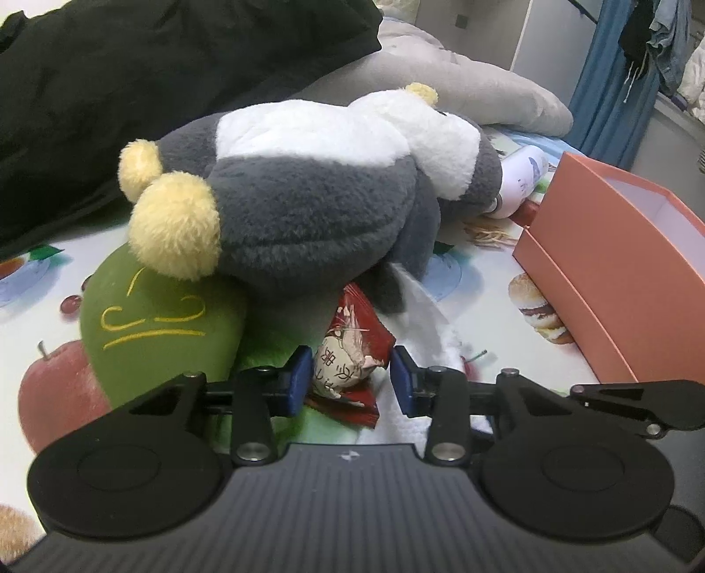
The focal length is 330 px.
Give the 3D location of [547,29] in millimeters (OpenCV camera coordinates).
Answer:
(1125, -1421, 1222)

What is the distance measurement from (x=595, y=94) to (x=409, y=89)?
7.595 feet

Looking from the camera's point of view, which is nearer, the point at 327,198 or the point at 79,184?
the point at 327,198

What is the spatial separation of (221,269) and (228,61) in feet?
0.78

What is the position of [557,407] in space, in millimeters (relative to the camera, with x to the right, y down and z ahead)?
(56, 36, 72)

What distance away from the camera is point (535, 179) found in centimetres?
36.7

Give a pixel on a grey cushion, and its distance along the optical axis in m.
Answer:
[462, 83], 0.457 m

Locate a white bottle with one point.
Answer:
(524, 180)

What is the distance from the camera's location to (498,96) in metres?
0.52

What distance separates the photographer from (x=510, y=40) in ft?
4.33

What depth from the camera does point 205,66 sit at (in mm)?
238

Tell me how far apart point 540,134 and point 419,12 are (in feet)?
4.36

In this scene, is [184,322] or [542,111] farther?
[542,111]

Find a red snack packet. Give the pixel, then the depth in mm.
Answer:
(352, 348), 145 mm

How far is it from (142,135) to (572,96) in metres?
2.53

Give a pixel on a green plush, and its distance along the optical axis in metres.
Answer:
(158,321), 0.131 metres

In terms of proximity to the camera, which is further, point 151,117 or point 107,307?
point 151,117

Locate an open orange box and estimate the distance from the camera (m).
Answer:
(617, 264), 0.191 m

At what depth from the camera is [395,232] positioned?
18.6 centimetres

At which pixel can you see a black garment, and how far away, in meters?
[154,88], 0.218 meters

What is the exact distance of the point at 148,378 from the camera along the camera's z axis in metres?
0.12

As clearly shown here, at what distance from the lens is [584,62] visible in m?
1.46

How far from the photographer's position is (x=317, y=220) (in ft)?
0.48
